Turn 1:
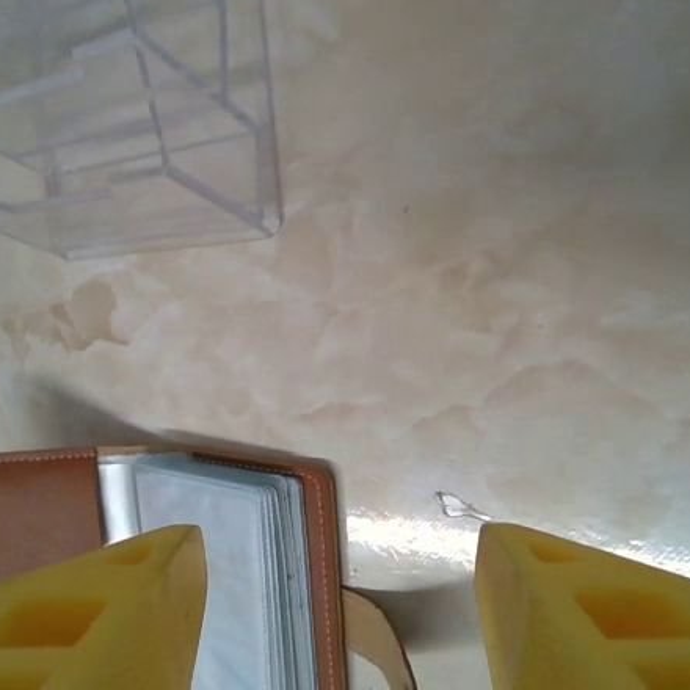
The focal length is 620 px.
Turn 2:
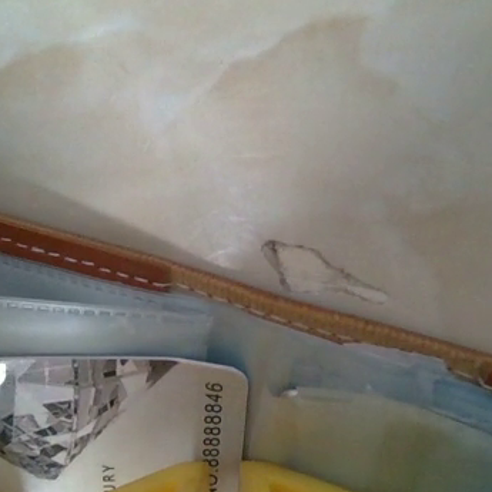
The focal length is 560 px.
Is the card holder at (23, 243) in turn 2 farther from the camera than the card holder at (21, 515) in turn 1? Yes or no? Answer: no
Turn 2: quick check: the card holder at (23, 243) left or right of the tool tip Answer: left
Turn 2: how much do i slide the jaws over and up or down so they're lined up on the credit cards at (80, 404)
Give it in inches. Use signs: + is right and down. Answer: -0.9, -0.7
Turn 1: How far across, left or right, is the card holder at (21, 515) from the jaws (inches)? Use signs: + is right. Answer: -4.7
